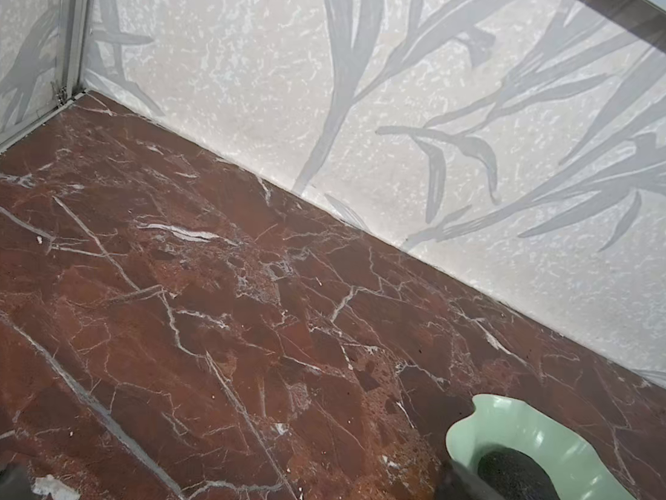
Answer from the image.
Camera-to-surface at (272, 249) range? Report lengths in centimetres. 51.9 cm from the camera.
Which one's further back, the surface at (242, 98) or the surface at (157, 304)? The surface at (242, 98), by depth.
Along the viewing direction, how far away is the surface at (320, 341)? Report lengths in centimetres. Around 45.8 cm.
What's the camera depth reading for the surface at (226, 132)? Report lengths in centimetres. That's 62.2 cm.
What is the depth value of the surface at (316, 141)? Report lengths in centimetres. It's roughly 63.5 cm from the lens.
What's the as-the-crow-flies distance from the surface at (316, 141) to the surface at (272, 249)? Report lengths in centimetres. roughly 19.8 cm
